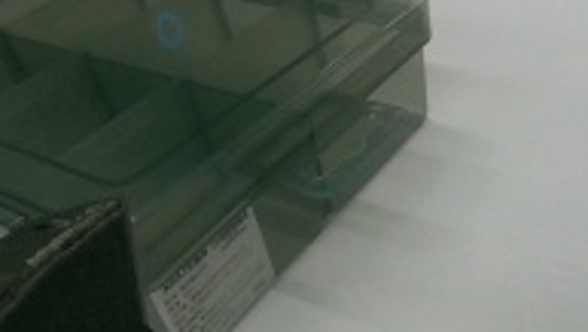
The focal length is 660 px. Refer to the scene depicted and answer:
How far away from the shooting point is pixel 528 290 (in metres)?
0.173

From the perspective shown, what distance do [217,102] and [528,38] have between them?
0.489ft

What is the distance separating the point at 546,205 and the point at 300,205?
7.6cm

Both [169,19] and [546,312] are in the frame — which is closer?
[546,312]

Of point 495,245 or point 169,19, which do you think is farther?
point 169,19

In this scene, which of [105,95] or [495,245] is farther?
[105,95]

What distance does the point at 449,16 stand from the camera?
310 millimetres

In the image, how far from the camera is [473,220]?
0.199 meters

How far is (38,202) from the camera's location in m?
0.170

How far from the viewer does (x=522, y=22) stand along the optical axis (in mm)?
292

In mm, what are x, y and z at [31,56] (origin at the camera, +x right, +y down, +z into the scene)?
(-92, -38, 265)

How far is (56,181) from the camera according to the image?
0.177 meters

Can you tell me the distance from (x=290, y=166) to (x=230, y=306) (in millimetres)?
41

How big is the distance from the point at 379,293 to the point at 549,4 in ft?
0.614

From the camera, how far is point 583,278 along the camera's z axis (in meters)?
0.171

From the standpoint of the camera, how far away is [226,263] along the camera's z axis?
174 millimetres

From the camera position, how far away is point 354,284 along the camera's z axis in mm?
190

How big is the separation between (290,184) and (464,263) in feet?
0.179

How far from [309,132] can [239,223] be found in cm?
3.4

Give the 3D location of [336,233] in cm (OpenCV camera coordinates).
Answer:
(1.4, 2.1, 20.9)

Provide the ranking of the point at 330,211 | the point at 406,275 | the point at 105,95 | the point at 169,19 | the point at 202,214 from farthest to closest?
the point at 169,19 > the point at 105,95 > the point at 330,211 > the point at 406,275 > the point at 202,214

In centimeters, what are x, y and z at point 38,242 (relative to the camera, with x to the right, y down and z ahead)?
(-2.8, 0.9, 7.9)

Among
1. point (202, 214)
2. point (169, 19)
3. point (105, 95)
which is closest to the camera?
point (202, 214)
